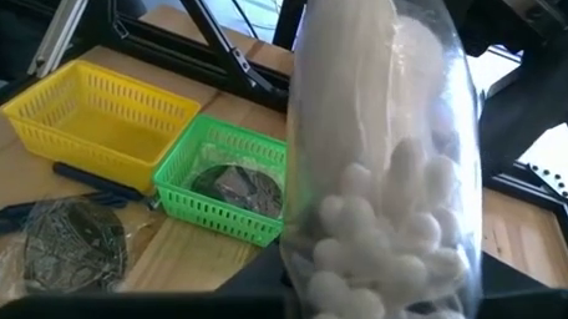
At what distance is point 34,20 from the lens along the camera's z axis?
23.72 inches

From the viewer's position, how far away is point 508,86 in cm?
12.7

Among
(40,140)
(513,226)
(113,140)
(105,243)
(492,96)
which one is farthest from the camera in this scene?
(513,226)

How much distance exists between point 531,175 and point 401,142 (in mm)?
645

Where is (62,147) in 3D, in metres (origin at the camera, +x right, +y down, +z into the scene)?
(-0.209, -0.012, 0.402)

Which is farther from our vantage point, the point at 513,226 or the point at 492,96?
the point at 513,226

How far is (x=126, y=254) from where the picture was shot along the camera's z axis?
0.376 m

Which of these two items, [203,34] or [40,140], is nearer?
[40,140]

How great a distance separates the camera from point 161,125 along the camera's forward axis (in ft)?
1.586

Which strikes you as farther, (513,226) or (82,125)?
(513,226)

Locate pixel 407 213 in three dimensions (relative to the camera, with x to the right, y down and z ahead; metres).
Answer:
(0.020, 0.009, 0.065)

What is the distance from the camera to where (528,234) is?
0.525 m

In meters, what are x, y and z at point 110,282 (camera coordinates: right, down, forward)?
(-0.143, 0.101, 0.355)

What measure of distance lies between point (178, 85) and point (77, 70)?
0.438ft

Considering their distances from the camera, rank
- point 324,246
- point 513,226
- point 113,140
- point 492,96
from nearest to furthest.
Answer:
point 324,246 → point 492,96 → point 113,140 → point 513,226

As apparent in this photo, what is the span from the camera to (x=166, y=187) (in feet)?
1.231

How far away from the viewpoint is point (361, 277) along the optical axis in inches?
2.41

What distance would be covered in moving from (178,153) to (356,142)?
0.362 metres

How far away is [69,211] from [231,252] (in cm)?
14.8

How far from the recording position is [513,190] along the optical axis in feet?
1.877

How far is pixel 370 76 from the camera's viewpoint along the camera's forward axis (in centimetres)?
7.4

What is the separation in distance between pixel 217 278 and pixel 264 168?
0.442 ft

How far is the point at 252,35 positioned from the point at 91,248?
1.574 feet
